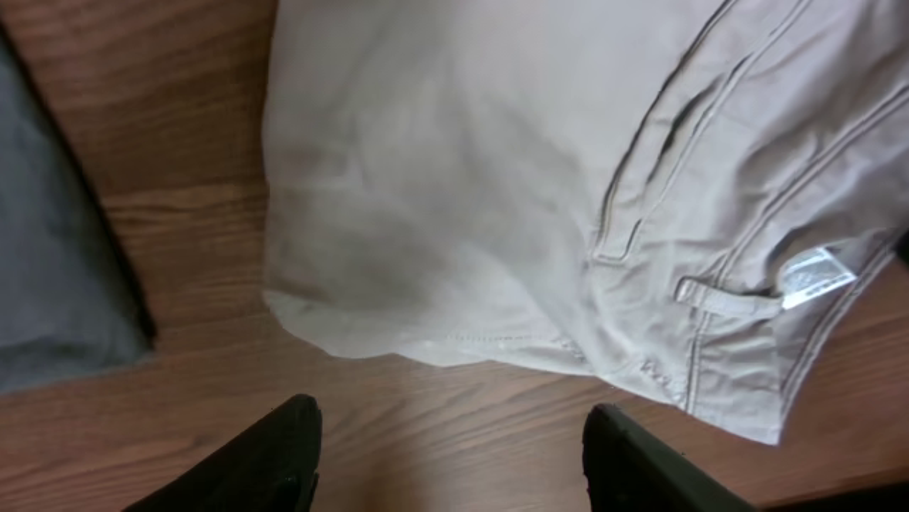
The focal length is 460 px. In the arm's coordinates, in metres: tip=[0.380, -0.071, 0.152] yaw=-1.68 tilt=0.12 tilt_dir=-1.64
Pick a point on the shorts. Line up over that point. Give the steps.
Shorts: pixel (469, 185)
Where the gripper would land: (422, 229)
Gap right in the image ≈ 0.019 m
Gap up in the image ≈ 0.018 m
Image right, in the arm's axes = (cos(yaw), sin(yaw)) = (cos(-1.68), sin(-1.68)) = (-0.109, -0.994)
Image up, in the arm's axes = (-sin(yaw), cos(yaw)) = (0.994, -0.109)
Move = gap right · image right + gap up · image up = 0.019 · (-0.109, -0.994) + 0.018 · (0.994, -0.109) = (0.016, -0.021) m
Goal = tip + move = (0.380, -0.071) + (0.016, -0.021) = (0.396, -0.092) m
Distance to move = √(0.016² + (-0.021)²) = 0.026 m
Already lined up (within 0.02 m)? 0.026 ≥ 0.02, so no
